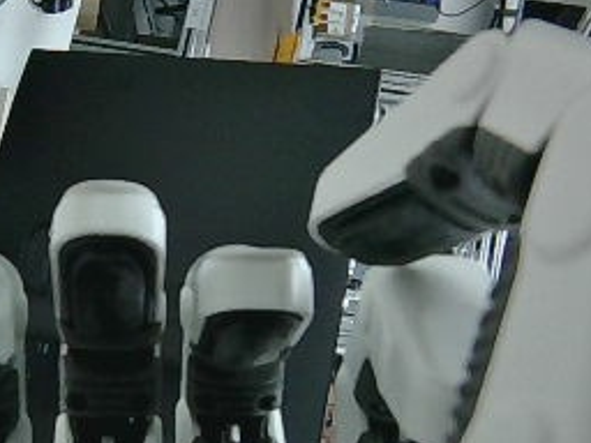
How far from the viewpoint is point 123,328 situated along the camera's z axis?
0.194m

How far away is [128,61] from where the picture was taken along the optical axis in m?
0.952

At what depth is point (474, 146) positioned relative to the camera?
12.9 centimetres

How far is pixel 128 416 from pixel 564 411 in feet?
0.373

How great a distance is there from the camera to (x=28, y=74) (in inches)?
37.70

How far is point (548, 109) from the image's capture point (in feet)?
0.390

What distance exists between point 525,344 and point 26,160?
33.70 inches

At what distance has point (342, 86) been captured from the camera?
900 millimetres

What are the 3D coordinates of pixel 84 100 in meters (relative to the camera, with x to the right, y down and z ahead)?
(-0.186, -0.108, 0.940)

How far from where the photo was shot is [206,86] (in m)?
0.927

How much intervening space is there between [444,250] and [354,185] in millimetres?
16

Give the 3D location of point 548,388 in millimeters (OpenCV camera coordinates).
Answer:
(23, 15, 102)

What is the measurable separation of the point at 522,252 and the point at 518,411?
0.054 feet

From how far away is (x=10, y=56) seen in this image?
119.3cm

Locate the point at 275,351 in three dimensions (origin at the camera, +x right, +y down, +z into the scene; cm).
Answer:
(-0.4, 2.6, 21.3)

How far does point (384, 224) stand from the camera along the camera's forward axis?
14.9 centimetres
